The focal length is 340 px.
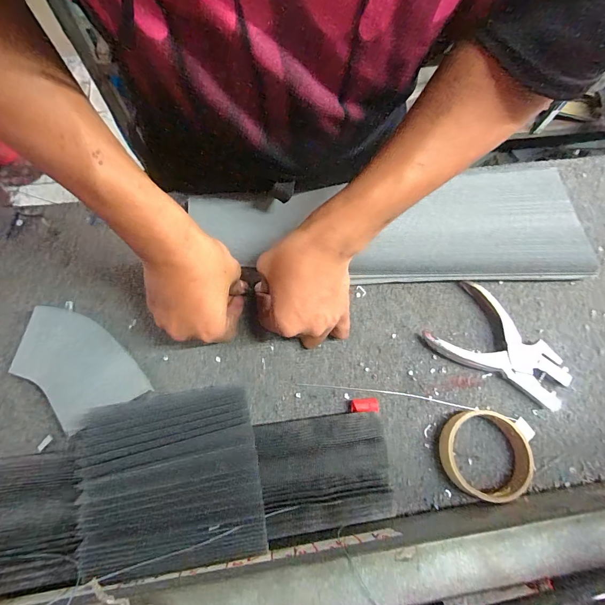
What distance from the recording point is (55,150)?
0.763 ft

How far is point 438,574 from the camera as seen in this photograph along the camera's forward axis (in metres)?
0.26

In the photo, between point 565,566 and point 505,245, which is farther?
point 505,245

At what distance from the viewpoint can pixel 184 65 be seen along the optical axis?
0.730ft

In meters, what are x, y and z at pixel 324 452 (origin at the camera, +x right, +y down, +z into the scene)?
(0.021, 0.142, 0.325)

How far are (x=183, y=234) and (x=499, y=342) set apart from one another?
360 mm

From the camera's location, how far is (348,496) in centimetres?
31.3

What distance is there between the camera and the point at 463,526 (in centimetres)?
32.1

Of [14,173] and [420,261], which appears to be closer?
[420,261]

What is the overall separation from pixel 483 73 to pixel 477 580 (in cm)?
37.0

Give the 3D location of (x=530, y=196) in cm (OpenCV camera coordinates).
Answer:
(30.5, -14.1, 45.6)

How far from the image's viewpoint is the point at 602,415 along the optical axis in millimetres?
375

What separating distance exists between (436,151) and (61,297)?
0.43 meters

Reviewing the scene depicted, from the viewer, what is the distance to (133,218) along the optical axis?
0.26 meters

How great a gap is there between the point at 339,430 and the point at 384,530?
0.09m

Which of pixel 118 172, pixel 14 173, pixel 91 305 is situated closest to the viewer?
pixel 118 172

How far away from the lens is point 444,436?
359 millimetres

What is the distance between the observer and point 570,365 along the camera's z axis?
0.39 m

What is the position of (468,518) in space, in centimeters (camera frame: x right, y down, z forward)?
(15.8, 20.5, 32.5)

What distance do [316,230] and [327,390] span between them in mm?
183

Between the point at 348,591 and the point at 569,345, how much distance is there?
14.14 inches

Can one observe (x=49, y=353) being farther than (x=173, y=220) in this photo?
Yes

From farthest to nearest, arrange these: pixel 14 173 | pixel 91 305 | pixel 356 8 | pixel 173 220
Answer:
pixel 14 173
pixel 91 305
pixel 173 220
pixel 356 8
